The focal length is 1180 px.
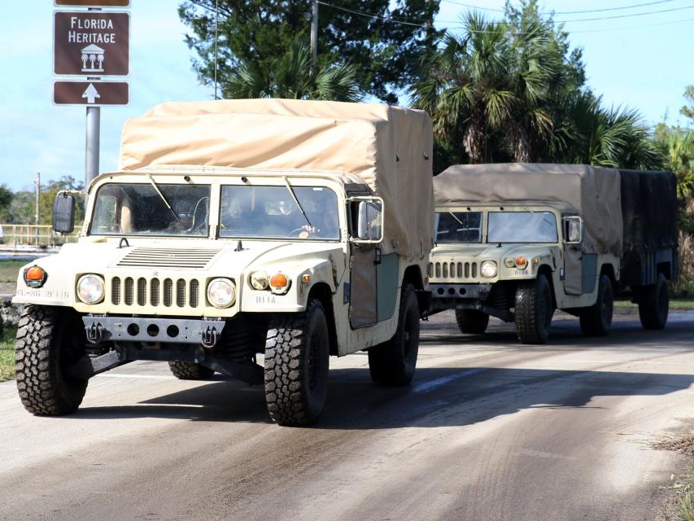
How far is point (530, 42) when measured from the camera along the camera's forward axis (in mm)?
27770

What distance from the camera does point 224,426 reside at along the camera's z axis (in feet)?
28.2

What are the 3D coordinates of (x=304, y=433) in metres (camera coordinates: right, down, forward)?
(-0.30, 1.23, 8.35)

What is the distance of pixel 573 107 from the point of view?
28862mm

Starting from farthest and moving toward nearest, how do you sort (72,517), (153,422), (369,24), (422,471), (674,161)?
1. (369,24)
2. (674,161)
3. (153,422)
4. (422,471)
5. (72,517)

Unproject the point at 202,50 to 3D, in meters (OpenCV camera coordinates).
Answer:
(-5.52, -7.99, 44.85)

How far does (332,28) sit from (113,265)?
33292mm

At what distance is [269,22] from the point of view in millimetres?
39754

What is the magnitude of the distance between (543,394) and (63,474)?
533cm

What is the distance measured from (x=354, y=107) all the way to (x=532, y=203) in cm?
695

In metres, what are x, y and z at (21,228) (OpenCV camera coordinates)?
(-16.44, -1.62, 59.29)

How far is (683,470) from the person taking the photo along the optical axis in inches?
289

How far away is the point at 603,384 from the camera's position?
11.7m

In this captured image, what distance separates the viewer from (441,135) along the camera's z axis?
2834cm

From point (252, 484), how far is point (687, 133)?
3135 centimetres

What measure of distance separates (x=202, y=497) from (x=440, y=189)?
12455 millimetres

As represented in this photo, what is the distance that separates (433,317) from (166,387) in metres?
12.8

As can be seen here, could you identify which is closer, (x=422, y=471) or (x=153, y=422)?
(x=422, y=471)

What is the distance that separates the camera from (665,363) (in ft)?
46.7

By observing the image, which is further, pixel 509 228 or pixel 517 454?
pixel 509 228

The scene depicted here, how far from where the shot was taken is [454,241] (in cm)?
1744

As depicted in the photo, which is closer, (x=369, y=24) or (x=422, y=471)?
(x=422, y=471)

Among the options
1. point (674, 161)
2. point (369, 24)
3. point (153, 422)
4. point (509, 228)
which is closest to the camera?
point (153, 422)
